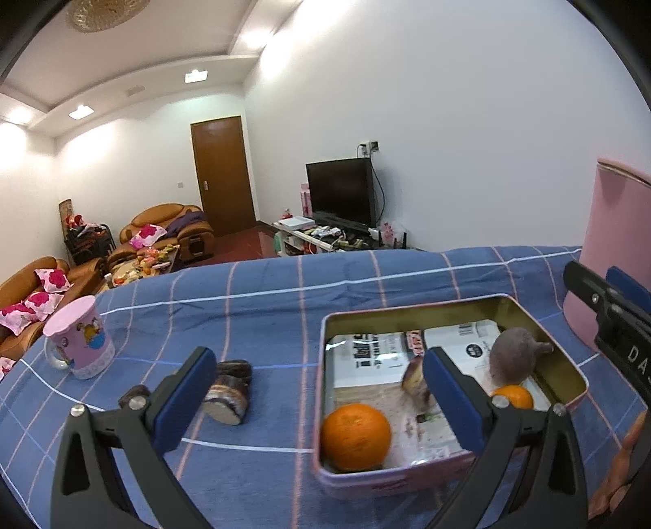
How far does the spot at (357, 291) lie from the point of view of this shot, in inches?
About 10.7 in

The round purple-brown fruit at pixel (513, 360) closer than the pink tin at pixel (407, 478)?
No

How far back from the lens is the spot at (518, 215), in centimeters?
About 79.1 cm

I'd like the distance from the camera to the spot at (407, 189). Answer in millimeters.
About 1338 mm

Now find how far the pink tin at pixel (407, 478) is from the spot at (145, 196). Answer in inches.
About 175.7 in

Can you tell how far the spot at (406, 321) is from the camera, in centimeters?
About 23.1 cm

